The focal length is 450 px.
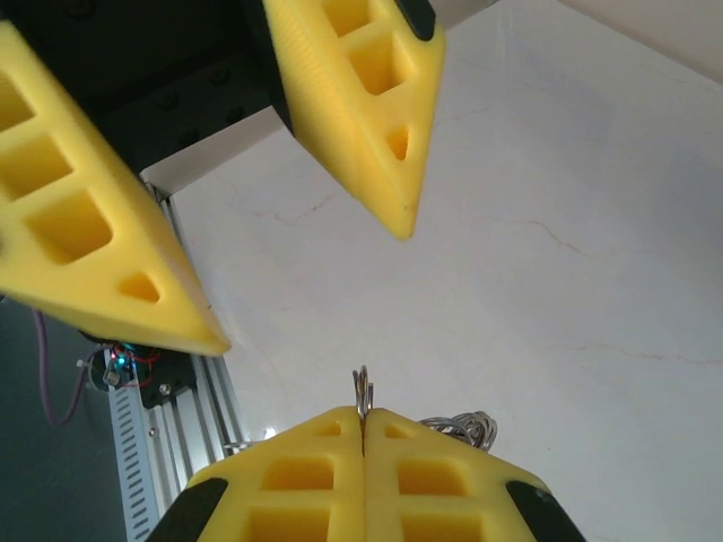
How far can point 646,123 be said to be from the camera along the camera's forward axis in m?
0.543

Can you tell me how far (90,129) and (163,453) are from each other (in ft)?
1.702

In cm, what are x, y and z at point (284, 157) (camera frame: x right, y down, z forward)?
(-12.0, -18.1, 70.6)

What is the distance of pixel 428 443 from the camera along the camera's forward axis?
0.246 ft

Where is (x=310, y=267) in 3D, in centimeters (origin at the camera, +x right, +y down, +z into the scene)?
(-6.4, -0.5, 58.3)

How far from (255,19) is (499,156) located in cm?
52.4

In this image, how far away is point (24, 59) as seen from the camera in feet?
0.246

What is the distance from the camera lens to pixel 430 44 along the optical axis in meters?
0.090

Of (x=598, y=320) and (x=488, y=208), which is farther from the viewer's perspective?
(x=488, y=208)

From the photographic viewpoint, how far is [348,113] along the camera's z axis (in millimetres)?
88

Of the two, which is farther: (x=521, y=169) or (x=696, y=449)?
(x=521, y=169)

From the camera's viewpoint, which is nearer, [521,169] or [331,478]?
[331,478]

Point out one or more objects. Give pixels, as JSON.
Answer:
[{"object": "small ring", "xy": [362, 390]}]

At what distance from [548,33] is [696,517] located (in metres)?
0.649

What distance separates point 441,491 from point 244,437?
0.464 meters

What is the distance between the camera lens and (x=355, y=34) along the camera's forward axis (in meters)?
0.087

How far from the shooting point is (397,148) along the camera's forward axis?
8.8cm

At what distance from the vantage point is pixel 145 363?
55.8cm
